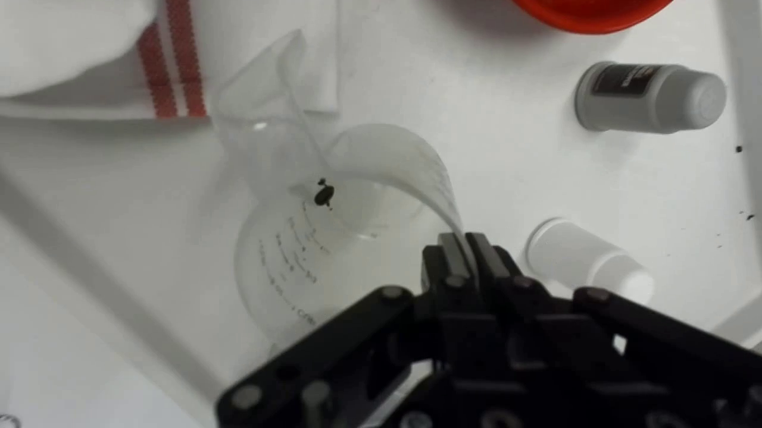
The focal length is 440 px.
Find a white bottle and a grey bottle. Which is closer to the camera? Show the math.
White bottle: at (571, 256), depth ≈ 28.4 cm
Grey bottle: at (631, 98), depth ≈ 25.1 cm
Comparison: 25.1 < 28.4
Closer to the camera: grey bottle
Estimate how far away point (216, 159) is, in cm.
22.9
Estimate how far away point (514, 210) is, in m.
0.30
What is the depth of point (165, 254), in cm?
23.6
